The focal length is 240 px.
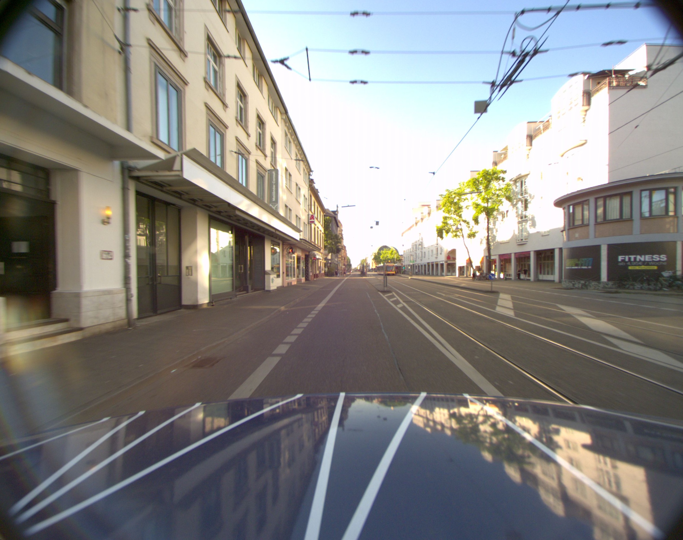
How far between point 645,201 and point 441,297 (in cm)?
1337

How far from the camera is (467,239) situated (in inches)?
1702

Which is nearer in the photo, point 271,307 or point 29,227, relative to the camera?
point 29,227

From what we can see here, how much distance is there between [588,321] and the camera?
11.2 metres

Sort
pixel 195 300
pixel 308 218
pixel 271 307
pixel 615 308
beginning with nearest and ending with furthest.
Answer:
pixel 195 300
pixel 271 307
pixel 615 308
pixel 308 218

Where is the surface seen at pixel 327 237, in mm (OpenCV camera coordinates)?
(-2923, -6577, 45322)

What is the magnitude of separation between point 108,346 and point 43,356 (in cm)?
87

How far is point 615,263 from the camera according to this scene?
14.7 meters

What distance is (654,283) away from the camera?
45.4 ft

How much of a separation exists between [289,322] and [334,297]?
6464 mm

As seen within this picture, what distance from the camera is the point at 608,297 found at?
49.2ft

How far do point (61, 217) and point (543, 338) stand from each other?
1307 centimetres

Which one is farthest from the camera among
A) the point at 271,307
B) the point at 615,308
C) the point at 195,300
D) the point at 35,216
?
the point at 615,308

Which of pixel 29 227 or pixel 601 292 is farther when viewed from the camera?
pixel 601 292

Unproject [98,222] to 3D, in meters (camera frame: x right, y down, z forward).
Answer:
(-5.28, -1.08, 5.18)

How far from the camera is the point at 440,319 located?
10875 millimetres

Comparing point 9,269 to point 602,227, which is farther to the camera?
point 602,227

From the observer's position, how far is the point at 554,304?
17.4 meters

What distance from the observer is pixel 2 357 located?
3.72m

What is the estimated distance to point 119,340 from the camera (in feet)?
17.6

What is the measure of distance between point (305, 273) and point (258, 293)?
14263mm

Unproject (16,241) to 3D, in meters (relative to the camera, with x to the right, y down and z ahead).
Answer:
(-6.39, -0.62, 4.70)

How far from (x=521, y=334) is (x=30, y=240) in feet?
43.3
